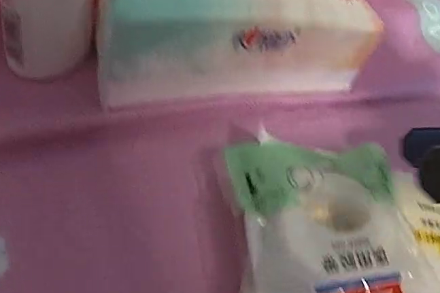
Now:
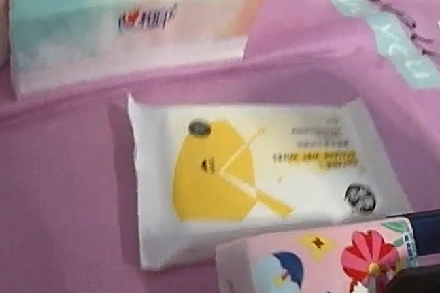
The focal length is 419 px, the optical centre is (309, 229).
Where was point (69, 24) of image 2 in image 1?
[179, 34]
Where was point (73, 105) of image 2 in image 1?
[169, 125]
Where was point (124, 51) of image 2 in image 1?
[230, 71]
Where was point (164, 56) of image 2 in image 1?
[272, 82]
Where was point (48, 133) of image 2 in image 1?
[140, 156]
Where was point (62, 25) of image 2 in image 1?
[171, 35]
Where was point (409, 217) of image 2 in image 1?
moved
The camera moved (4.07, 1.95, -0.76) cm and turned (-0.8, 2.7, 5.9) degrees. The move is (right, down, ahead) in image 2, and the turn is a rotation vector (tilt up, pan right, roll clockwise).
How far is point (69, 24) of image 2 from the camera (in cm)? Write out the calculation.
In image 1: (179, 34)
Lens distortion: too large to triangulate
Depth: about 13.9 cm
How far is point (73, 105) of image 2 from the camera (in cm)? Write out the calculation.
In image 1: (169, 125)
Lens distortion: too large to triangulate
Depth: about 17.0 cm
